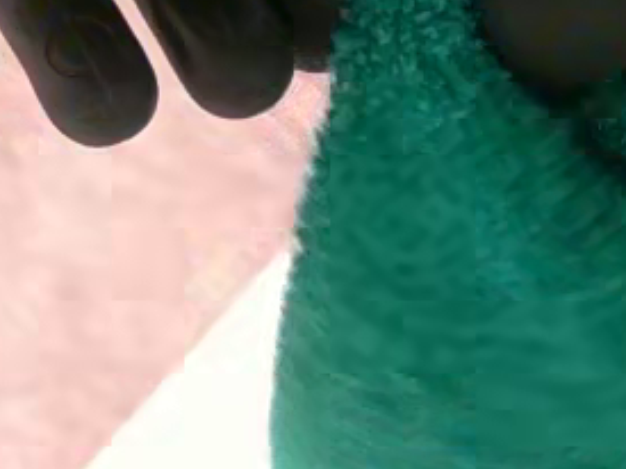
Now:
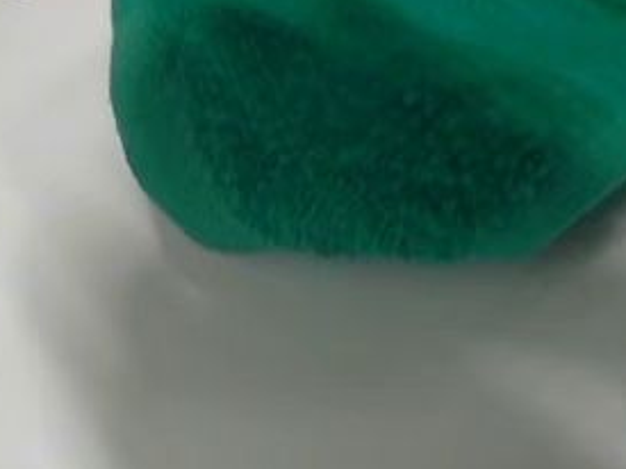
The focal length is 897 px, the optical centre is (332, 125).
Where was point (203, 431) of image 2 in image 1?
out of view
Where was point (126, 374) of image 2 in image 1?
out of view
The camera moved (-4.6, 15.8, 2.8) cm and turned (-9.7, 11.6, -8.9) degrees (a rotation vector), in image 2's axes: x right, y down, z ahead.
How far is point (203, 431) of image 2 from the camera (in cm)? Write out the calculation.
Match in image 1: out of view, so can't triangulate
Estimated depth ≈ 17.0 cm
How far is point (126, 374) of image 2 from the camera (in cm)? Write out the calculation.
Match in image 1: out of view, so can't triangulate
Estimated depth ≈ 18.7 cm
